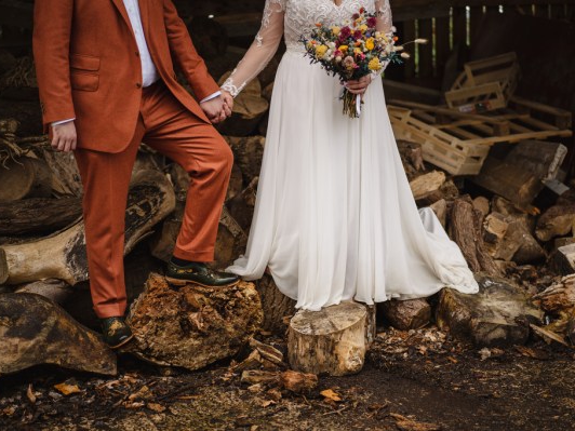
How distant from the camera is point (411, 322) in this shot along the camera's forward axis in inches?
219

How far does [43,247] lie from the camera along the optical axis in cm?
518

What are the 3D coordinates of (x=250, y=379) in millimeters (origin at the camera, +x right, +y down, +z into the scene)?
(-211, 928, 4771)

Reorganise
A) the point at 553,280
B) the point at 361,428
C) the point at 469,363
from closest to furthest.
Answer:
the point at 361,428
the point at 469,363
the point at 553,280

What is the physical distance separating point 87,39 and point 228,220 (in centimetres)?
166

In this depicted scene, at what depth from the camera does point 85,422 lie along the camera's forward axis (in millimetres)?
4301

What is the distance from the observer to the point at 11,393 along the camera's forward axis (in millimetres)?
4621

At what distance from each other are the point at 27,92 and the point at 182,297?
2.47 metres

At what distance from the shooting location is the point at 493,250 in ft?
22.2

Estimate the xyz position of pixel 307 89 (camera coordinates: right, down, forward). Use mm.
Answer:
(125, -793, 5296)

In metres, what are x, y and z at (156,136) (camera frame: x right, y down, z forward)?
(-0.74, -0.45, 4.78)

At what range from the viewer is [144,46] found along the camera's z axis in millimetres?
4592

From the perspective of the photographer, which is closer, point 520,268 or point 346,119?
point 346,119

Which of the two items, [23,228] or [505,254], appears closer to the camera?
[23,228]

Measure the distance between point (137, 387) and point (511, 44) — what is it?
19.5 ft

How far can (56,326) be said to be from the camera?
470 cm

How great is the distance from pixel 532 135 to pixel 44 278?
179 inches

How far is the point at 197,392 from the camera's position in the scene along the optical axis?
4695 millimetres

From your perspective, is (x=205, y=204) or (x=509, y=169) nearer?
(x=205, y=204)

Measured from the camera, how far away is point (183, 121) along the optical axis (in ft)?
15.6

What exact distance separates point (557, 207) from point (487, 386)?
3.01 metres

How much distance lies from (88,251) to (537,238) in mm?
4129

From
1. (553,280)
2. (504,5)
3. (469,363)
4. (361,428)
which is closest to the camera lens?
(361,428)
